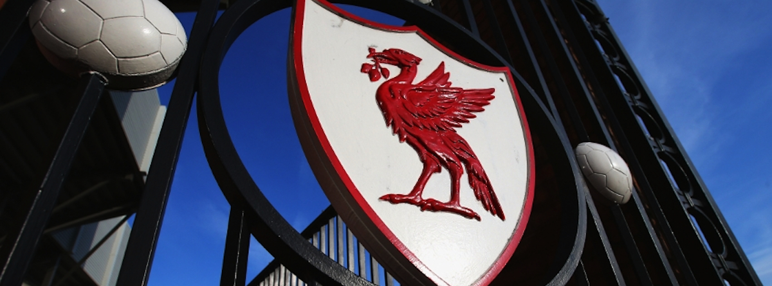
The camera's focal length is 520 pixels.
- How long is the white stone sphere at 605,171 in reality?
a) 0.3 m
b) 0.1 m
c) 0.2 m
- c
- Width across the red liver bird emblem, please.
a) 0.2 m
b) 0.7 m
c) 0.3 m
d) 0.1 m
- c
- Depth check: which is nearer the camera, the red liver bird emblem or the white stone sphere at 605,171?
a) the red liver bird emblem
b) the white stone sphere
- a
